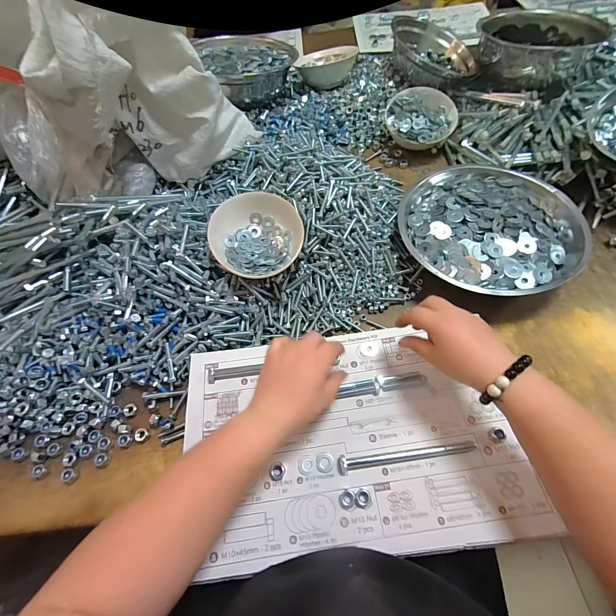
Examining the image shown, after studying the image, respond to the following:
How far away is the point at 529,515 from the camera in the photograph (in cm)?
31.0

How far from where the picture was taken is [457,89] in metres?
0.70

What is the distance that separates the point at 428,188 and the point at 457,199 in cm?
6.0

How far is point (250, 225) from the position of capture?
48.5 cm

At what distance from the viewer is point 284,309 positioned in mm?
469

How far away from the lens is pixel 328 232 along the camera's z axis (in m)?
0.46

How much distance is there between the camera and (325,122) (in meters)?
0.67

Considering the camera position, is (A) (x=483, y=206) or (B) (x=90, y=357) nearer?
(B) (x=90, y=357)

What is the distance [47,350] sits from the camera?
0.42 metres

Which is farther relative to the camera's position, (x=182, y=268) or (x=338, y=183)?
(x=338, y=183)

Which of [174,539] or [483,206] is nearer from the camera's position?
[174,539]

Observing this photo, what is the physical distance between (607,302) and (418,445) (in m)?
0.36

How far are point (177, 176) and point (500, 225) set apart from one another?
1.842ft

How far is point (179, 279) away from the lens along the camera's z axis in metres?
0.43

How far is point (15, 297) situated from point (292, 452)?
479mm

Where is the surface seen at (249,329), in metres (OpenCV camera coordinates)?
(-0.085, 0.032, 0.448)

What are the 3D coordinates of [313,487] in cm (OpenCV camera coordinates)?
(0.6, 19.7, 33.8)

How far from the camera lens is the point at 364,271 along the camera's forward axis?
463 millimetres

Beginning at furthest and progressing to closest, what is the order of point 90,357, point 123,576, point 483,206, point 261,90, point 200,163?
1. point 261,90
2. point 200,163
3. point 483,206
4. point 90,357
5. point 123,576

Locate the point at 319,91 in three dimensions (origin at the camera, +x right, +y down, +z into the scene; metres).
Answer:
(0.027, -0.502, 0.714)

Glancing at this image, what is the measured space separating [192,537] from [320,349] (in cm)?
18.7

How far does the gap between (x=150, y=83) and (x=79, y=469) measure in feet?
1.80

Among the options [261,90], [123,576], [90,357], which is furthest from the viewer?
[261,90]
